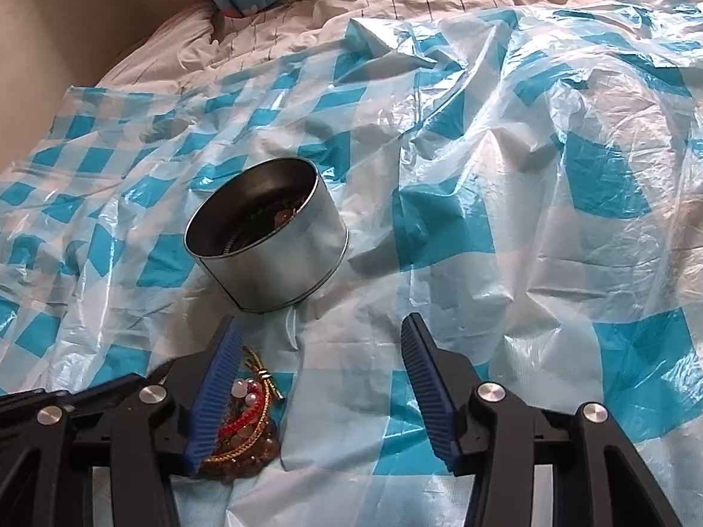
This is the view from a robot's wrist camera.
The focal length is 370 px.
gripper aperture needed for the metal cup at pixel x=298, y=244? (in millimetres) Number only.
86
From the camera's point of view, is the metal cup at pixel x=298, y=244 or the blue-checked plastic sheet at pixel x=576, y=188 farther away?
metal cup
